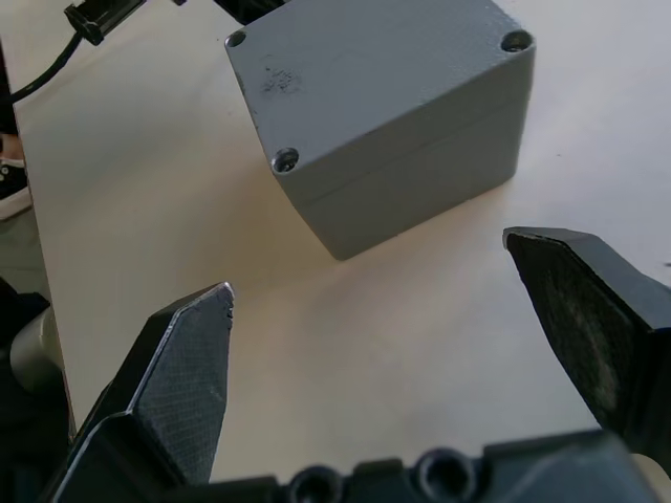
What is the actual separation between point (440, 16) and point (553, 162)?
0.069 m

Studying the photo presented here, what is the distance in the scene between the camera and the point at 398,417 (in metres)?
0.127

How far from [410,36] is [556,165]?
7.3 centimetres

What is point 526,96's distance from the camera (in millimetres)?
117

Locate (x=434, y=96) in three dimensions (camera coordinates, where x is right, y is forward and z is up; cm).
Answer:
(2.6, 10.8, 4.0)

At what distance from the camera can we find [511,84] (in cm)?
11.2

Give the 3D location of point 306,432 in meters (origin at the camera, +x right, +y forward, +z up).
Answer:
(-0.009, 0.132, -0.059)

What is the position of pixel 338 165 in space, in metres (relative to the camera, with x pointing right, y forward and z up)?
(0.001, 0.116, 0.023)

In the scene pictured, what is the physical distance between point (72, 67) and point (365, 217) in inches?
10.09

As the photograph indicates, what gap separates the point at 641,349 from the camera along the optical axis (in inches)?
2.33

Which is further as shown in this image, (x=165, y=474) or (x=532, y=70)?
(x=532, y=70)

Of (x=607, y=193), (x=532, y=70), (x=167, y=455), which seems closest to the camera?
(x=167, y=455)

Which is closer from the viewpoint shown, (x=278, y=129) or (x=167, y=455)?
(x=167, y=455)

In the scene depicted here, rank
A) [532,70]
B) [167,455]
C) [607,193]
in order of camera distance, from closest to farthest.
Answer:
1. [167,455]
2. [532,70]
3. [607,193]

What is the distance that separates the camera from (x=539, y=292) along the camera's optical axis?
0.089 metres

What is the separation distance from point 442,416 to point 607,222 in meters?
0.084

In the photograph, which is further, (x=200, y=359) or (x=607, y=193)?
(x=607, y=193)

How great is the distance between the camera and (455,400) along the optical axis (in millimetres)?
123

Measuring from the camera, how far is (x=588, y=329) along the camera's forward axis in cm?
7.1

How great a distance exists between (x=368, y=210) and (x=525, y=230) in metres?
0.054

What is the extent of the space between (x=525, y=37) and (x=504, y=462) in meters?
0.104

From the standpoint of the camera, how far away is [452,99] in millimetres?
110

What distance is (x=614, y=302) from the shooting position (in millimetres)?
64
